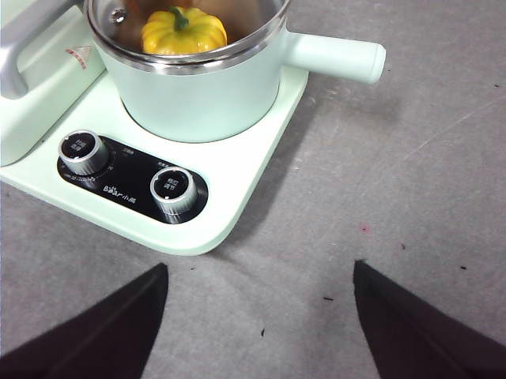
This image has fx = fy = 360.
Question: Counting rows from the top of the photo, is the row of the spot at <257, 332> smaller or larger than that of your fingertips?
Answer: larger

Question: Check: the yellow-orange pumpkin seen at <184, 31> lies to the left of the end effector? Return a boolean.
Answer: true

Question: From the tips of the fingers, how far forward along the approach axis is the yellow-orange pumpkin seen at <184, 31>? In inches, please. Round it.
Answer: 9

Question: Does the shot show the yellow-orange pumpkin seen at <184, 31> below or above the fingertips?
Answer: above

